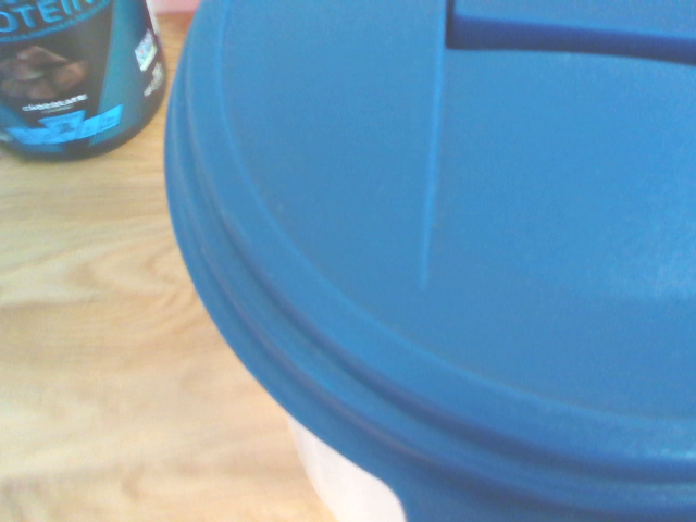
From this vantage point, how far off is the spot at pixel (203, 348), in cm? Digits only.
36.2
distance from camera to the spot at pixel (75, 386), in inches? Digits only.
13.7
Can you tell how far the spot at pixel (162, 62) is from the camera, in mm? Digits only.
425
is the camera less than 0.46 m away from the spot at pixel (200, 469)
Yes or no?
Yes.
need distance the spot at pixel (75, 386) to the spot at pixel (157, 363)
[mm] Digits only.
42
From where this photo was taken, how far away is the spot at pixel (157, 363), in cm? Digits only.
35.6
